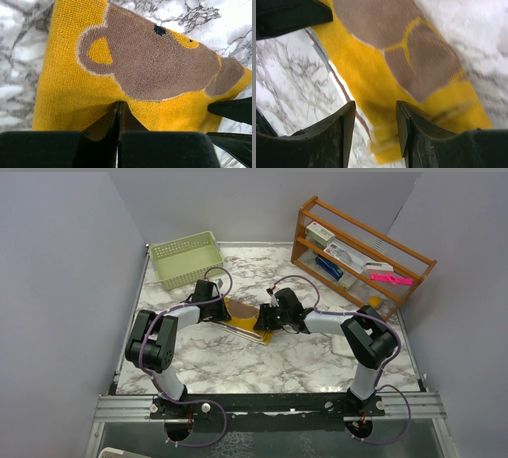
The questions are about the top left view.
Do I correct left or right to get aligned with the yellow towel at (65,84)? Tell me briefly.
From what I can see, left.
